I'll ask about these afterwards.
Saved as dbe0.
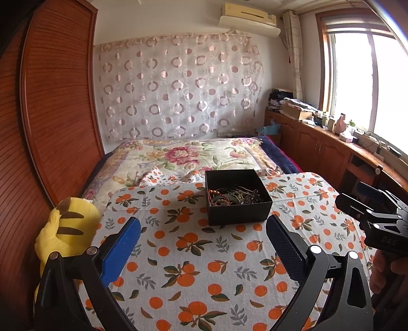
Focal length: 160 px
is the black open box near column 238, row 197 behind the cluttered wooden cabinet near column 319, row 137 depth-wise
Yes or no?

no

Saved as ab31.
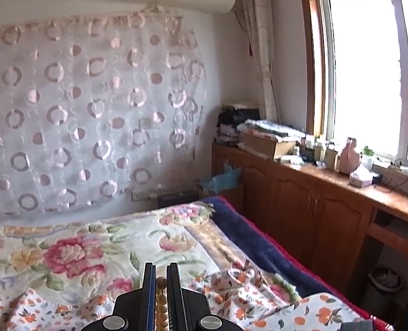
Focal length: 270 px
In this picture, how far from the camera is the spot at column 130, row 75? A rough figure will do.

roughly 1.90 m

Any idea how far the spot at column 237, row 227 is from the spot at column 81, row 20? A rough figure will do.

roughly 1.79 m

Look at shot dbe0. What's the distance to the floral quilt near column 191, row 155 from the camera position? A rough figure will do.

roughly 1.20 m

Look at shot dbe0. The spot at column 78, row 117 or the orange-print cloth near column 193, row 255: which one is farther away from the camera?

the spot at column 78, row 117

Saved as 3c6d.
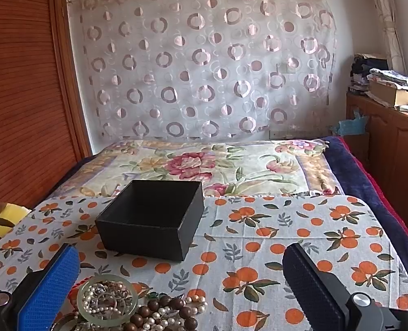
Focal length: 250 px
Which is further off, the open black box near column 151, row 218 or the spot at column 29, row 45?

the spot at column 29, row 45

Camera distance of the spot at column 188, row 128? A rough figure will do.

roughly 2.27 m

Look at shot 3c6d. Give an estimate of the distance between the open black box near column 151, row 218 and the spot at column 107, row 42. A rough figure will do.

roughly 2.16 m

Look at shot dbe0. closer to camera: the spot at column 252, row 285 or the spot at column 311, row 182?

the spot at column 252, row 285

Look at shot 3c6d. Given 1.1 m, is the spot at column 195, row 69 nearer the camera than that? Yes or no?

no

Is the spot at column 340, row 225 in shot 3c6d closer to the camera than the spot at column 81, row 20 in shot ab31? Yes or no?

yes

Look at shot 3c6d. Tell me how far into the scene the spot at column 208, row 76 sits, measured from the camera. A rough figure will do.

roughly 2.07 m

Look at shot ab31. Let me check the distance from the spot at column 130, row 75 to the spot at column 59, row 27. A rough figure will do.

roughly 0.68 m

